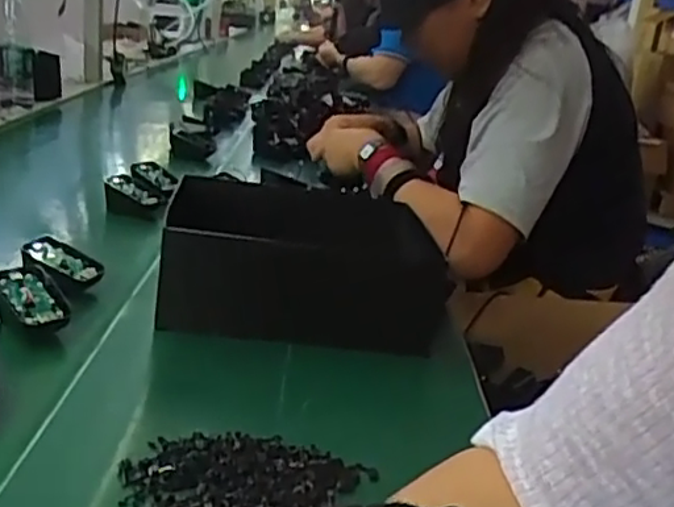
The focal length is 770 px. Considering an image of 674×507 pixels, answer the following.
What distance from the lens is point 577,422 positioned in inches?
12.38

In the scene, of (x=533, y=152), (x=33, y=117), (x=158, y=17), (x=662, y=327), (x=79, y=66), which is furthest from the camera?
(x=158, y=17)

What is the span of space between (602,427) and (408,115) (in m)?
1.815

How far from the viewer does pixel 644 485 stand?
296 mm

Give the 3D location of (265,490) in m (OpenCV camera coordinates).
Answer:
(-0.039, 0.130, 0.418)

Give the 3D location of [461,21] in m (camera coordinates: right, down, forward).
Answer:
(0.147, -0.275, 0.923)

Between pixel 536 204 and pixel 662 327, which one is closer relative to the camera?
pixel 662 327

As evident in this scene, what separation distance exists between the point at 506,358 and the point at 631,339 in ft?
2.402

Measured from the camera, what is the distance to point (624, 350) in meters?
0.301

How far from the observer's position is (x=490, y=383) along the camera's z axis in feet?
3.341

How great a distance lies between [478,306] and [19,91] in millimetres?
842

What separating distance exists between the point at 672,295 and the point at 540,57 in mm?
650

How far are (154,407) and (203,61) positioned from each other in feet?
7.683

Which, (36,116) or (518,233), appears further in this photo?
(36,116)

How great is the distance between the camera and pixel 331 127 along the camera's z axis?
104.8cm

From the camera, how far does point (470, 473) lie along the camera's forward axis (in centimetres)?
35.4

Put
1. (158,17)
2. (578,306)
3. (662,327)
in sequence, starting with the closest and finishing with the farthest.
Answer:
(662,327), (578,306), (158,17)

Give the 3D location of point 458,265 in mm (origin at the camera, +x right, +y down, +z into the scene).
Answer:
(134, 13, 855)

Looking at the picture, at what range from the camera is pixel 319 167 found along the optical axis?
1.050 m

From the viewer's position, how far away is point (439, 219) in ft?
2.951

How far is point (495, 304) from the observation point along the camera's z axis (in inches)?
39.56

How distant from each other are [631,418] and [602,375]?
0.021m

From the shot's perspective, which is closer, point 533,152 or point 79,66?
point 533,152
